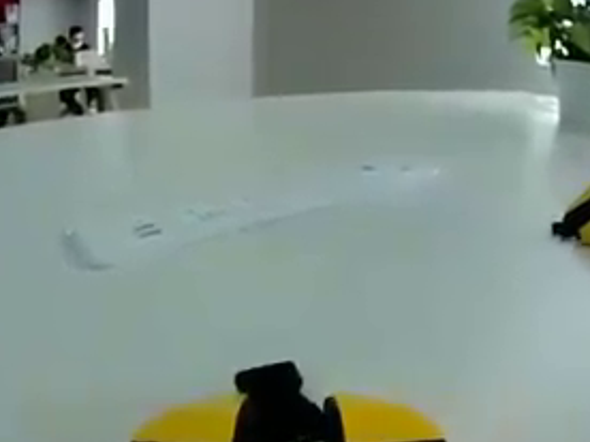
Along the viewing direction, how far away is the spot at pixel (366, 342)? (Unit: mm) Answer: Approximately 163 mm.
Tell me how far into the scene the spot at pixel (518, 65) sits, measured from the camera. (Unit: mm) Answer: Approximately 2072 mm.
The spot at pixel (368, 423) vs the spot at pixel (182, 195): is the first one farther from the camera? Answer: No.
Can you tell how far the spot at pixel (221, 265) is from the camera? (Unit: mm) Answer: Approximately 217 mm.
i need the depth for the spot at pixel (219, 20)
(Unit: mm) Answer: Approximately 2567 mm.
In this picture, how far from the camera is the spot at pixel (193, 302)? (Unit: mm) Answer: Approximately 186 mm.
